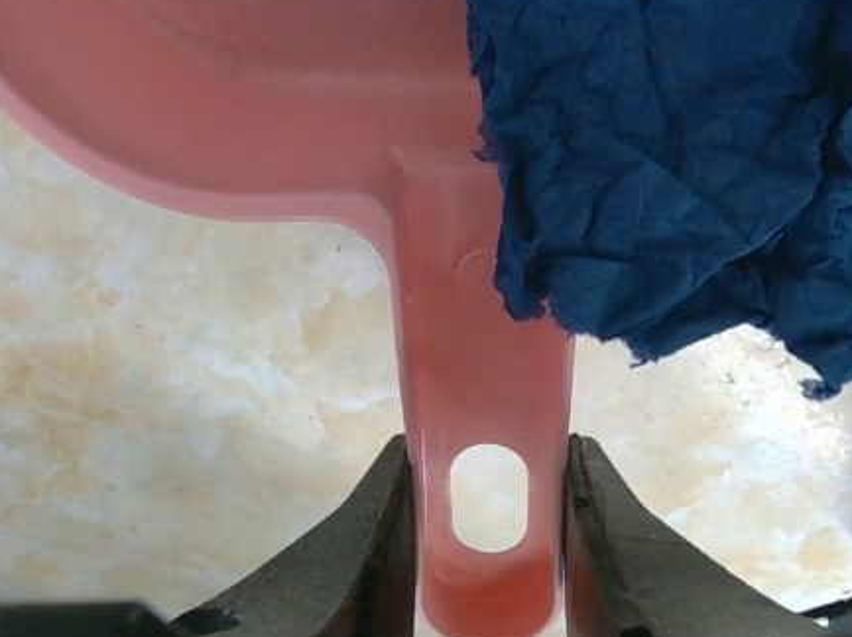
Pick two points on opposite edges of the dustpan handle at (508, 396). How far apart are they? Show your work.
Real span: about 2.5 cm
Edges: (404, 406), (568, 391)
Span in the image = sqrt((568 - 404)^2 + (406 - 391)^2) = 165 px
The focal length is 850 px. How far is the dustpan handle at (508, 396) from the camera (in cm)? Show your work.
Distance from the camera = focal length * real span / span in the image = 850 * 2.5 / 165 = 12.9 cm
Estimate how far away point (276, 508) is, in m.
0.243
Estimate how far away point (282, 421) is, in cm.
21.3
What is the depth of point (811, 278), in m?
0.093
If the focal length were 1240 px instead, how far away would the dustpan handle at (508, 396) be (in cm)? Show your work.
Distance from the camera = focal length * real span / span in the image = 1240 * 2.5 / 165 = 18.8 cm
